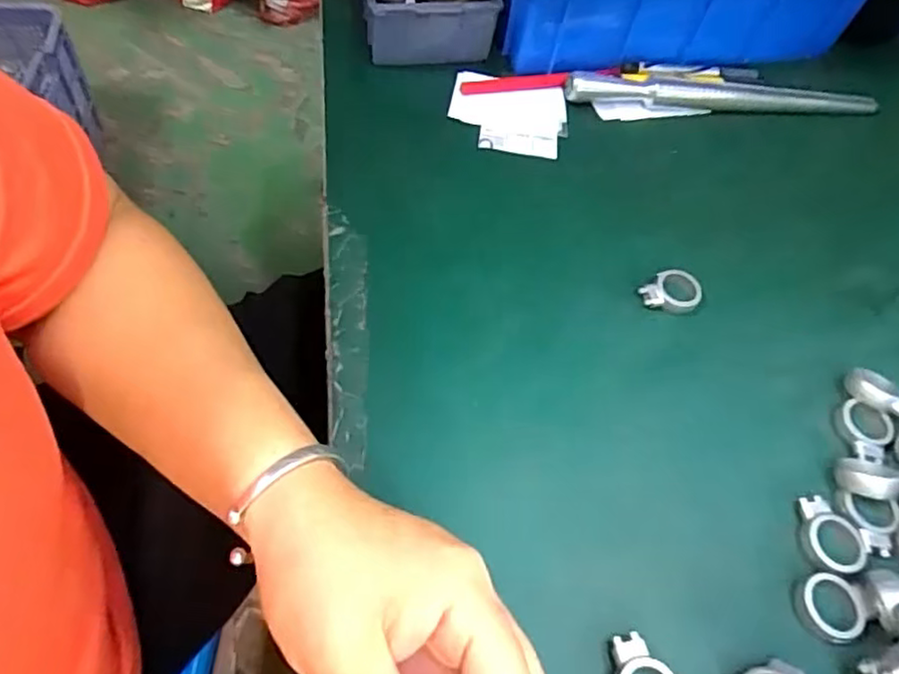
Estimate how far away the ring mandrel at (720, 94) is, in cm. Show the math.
Endpoints: (564, 86), (878, 105)
Real span: about 23.0 cm
Span in pixels = sqrt((878 - 564)^2 + (105 - 86)^2) = 315 px
Focal length: about 650 px
Distance = focal length * real span / span in pixels = 650 * 23.0 / 315 = 47.5 cm
